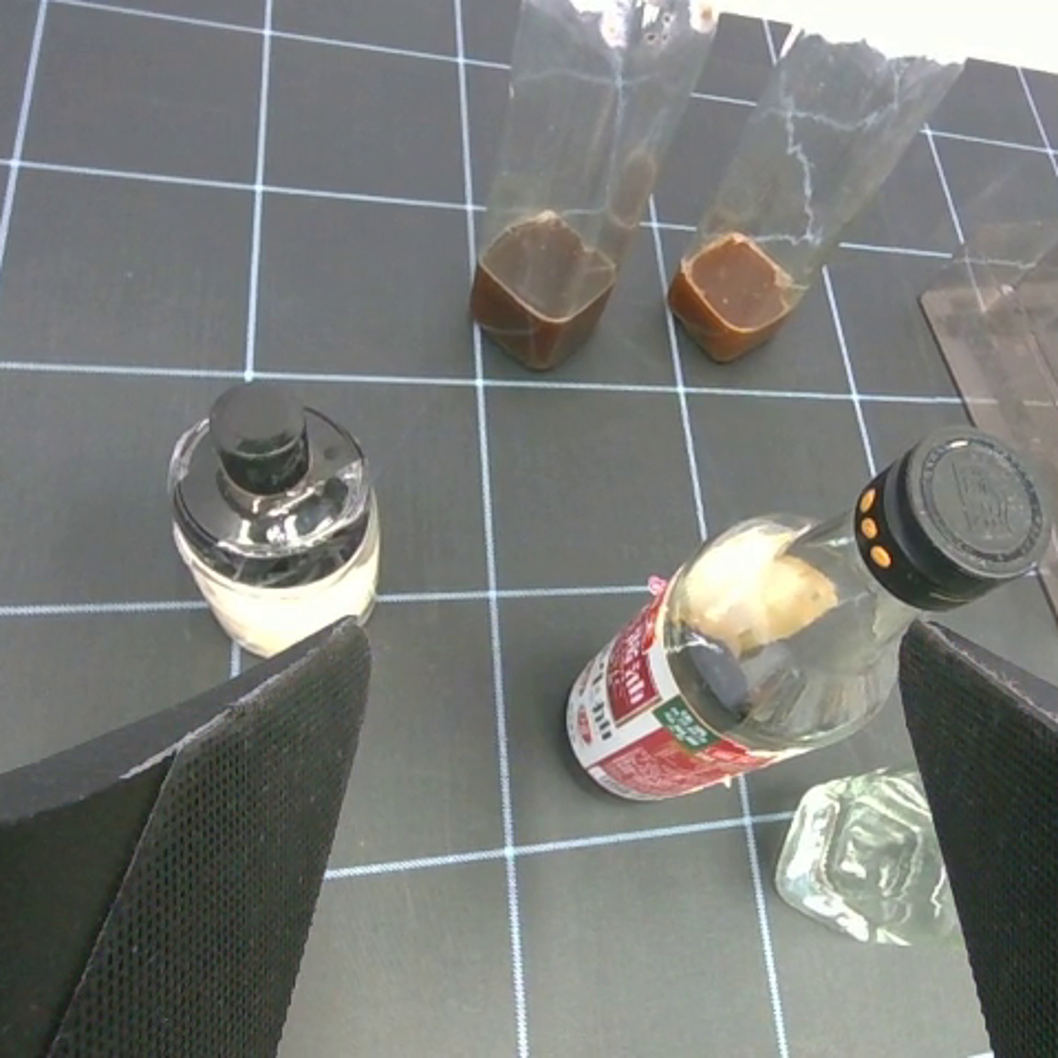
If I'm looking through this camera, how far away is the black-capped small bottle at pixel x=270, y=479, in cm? 24.3 centimetres.
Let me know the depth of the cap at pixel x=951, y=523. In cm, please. 15.6 centimetres.
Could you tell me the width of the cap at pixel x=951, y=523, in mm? 35 millimetres.
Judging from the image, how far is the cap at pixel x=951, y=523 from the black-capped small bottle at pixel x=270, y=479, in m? 0.184 metres.
